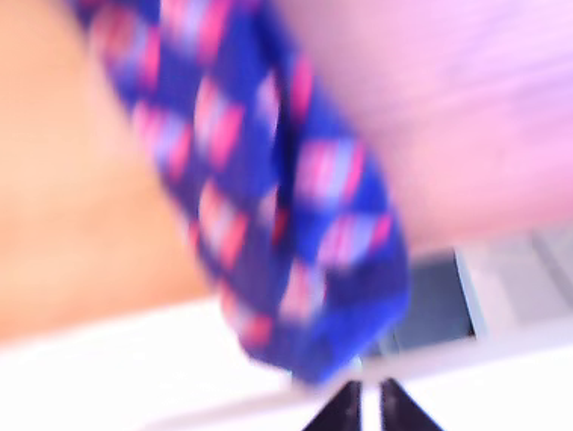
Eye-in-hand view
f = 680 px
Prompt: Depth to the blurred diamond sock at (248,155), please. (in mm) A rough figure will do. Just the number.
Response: 183

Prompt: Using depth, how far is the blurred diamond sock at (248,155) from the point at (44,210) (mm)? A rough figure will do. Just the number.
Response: 89

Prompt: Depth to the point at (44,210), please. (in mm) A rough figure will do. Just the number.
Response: 237

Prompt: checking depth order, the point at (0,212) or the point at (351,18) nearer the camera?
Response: point at (351,18)

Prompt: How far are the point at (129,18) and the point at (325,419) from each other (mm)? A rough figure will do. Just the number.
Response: 131

